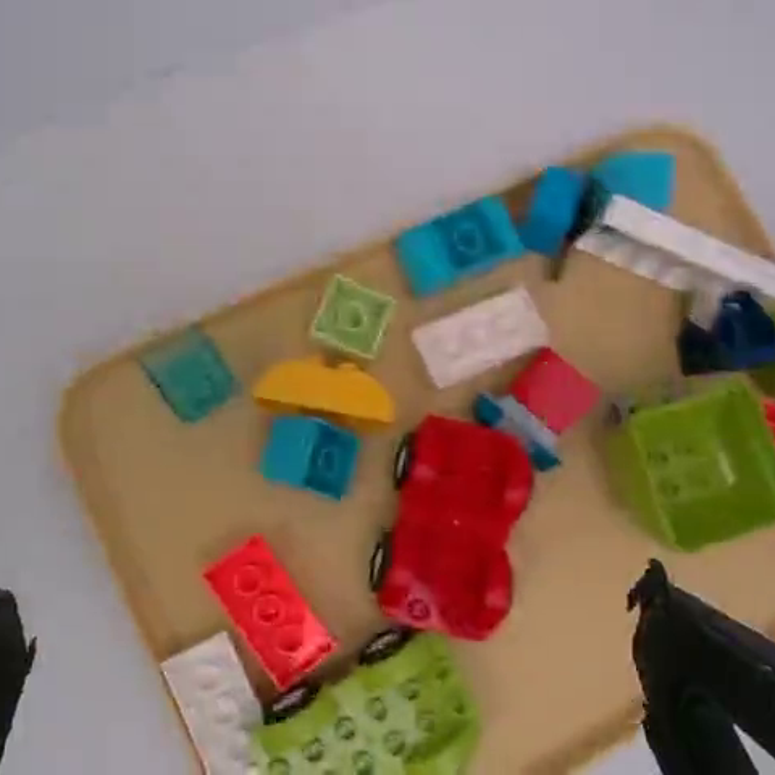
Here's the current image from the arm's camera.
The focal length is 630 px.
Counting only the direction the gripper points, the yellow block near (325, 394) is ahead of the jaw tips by 0.187 m.
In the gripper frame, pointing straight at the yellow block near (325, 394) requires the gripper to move down.
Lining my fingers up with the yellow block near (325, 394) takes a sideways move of 0.002 m left.
